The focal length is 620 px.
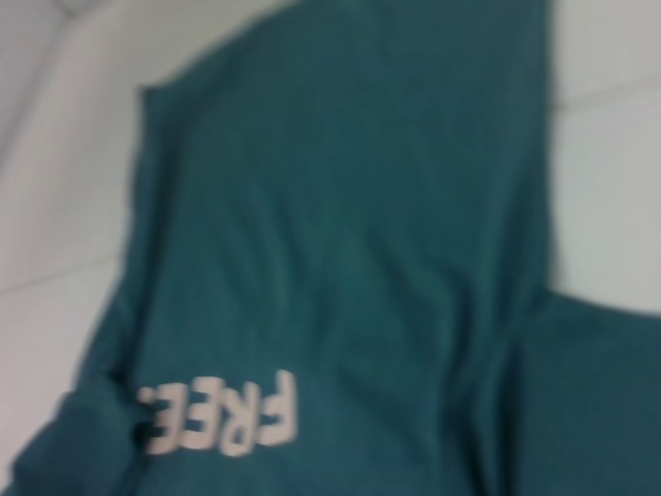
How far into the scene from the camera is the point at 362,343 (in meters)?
0.42

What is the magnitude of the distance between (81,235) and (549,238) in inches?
22.77

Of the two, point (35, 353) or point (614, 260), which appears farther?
point (35, 353)

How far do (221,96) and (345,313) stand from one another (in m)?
0.38

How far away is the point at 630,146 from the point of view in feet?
1.24

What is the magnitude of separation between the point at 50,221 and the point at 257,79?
1.171 ft

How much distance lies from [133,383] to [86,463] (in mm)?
74

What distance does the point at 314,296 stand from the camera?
0.47 metres

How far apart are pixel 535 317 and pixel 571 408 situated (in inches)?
2.16

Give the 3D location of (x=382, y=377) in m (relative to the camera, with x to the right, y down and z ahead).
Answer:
(0.029, 0.081, 0.395)

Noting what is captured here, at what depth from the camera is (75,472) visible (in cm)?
53.4

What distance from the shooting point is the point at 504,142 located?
433mm

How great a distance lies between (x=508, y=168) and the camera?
0.42 metres

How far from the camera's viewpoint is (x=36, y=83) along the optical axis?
114.7 cm

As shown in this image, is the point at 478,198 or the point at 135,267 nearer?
the point at 478,198

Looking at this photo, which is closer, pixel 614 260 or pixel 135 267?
pixel 614 260

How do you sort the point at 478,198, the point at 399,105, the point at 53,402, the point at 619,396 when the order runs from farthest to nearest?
1. the point at 53,402
2. the point at 399,105
3. the point at 478,198
4. the point at 619,396

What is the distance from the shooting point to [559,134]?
0.41 meters

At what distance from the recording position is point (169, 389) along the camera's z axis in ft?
1.69

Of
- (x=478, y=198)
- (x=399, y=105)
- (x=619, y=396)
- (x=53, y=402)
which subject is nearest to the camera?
(x=619, y=396)

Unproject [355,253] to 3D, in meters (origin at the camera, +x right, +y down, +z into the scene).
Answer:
(0.014, 0.003, 0.465)

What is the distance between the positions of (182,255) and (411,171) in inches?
9.93

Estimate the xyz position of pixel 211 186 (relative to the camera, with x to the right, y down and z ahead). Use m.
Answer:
(-0.128, -0.064, 0.636)
